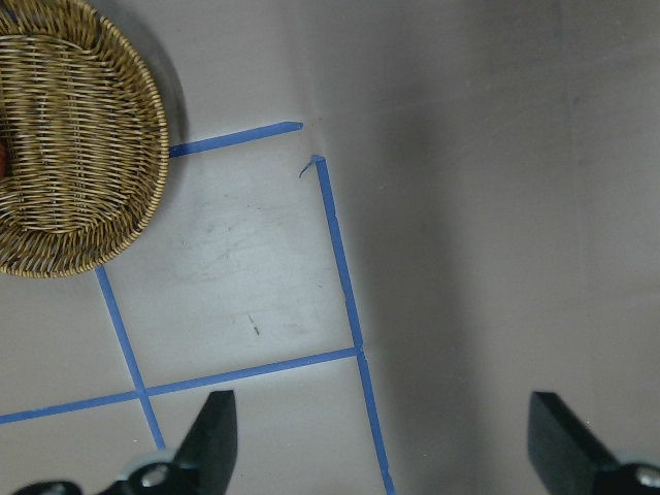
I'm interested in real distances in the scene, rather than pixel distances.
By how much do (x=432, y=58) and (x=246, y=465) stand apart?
47.3 centimetres

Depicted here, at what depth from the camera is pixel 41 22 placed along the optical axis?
1.334 feet

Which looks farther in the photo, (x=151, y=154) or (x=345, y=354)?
(x=345, y=354)

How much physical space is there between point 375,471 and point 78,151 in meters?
0.460

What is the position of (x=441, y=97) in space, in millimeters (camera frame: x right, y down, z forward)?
(94, -137, 441)

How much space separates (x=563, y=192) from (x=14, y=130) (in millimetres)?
517

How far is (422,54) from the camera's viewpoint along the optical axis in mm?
430

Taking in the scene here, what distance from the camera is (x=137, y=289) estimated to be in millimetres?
486

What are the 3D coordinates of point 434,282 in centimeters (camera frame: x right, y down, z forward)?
(9.7, 3.6, 49.1)

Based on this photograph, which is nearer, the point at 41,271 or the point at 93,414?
the point at 41,271

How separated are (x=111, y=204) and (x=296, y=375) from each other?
253mm

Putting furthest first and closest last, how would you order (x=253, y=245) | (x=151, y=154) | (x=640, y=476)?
(x=253, y=245), (x=151, y=154), (x=640, y=476)

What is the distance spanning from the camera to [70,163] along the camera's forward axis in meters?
0.445

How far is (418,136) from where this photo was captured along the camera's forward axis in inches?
17.72

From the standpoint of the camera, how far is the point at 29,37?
41.5 centimetres

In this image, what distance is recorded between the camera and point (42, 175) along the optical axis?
448mm

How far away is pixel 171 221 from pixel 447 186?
0.268 metres

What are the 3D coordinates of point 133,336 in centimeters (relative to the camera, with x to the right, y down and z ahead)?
(-21.3, 9.3, 50.0)

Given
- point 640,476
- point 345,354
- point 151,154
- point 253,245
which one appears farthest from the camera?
point 345,354

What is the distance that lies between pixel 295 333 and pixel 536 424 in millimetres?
383

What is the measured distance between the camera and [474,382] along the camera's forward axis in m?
0.523

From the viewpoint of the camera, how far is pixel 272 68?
430mm

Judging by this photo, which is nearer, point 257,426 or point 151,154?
point 151,154
